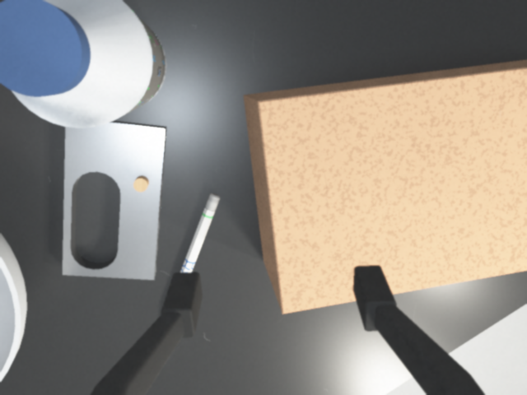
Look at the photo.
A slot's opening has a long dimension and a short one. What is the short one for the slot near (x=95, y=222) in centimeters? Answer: 3.2
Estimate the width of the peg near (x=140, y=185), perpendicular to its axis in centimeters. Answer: 0.9
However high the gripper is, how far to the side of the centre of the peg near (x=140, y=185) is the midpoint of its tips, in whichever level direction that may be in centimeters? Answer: 7.1
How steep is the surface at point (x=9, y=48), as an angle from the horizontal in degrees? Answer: 0
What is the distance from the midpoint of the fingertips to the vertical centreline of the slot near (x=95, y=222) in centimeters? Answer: 10.6
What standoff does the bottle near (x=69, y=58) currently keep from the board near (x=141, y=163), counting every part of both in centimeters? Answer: 0.8
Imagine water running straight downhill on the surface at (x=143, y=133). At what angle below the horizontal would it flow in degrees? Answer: 0
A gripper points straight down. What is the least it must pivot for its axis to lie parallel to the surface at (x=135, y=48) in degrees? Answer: 28
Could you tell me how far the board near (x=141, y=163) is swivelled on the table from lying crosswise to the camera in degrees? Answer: 83
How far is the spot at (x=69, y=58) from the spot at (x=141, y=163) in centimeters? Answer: 16.8
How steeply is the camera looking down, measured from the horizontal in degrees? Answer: 73
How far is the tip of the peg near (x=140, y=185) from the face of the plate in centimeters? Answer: 1.0
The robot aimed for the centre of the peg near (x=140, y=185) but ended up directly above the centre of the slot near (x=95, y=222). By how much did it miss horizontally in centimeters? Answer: 4.4
